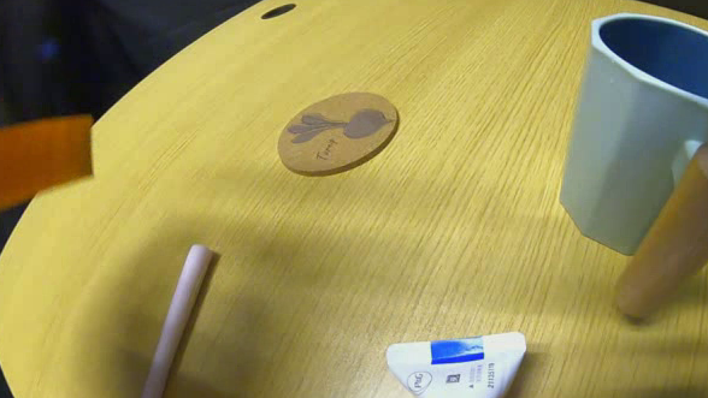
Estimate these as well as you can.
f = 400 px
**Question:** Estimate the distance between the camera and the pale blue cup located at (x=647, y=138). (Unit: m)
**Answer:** 0.098 m.

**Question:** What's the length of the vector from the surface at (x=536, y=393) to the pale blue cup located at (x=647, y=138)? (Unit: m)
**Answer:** It comes to 0.119 m.

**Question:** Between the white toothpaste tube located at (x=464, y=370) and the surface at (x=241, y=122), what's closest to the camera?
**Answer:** The white toothpaste tube located at (x=464, y=370) is in front.

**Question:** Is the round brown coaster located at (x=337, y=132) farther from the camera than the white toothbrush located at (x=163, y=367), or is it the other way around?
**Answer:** The round brown coaster lies farther out.

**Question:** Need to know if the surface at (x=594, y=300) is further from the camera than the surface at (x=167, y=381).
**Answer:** no

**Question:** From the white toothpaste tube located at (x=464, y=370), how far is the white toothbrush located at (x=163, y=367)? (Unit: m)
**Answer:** approx 0.170 m

